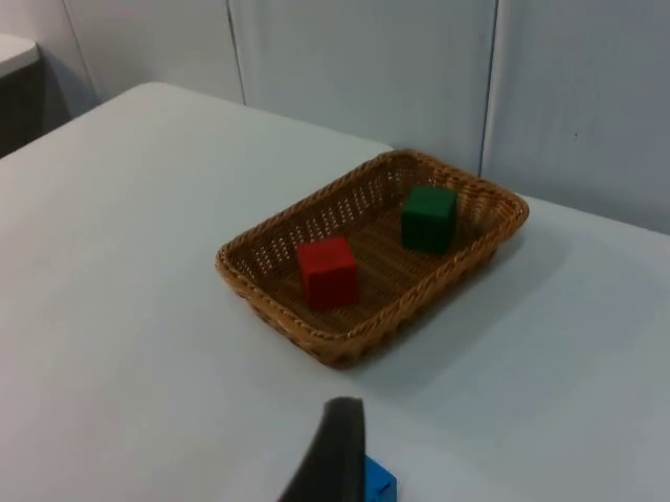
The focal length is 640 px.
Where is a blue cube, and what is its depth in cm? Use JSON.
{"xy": [380, 481], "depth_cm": 44.6}
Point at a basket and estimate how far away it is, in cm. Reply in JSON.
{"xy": [359, 208], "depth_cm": 73.0}
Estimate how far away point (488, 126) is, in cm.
78.3
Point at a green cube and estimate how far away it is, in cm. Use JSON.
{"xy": [429, 211], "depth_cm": 66.0}
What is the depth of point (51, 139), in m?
0.965
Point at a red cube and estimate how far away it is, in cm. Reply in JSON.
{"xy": [329, 269], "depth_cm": 60.0}
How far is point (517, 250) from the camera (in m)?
0.698
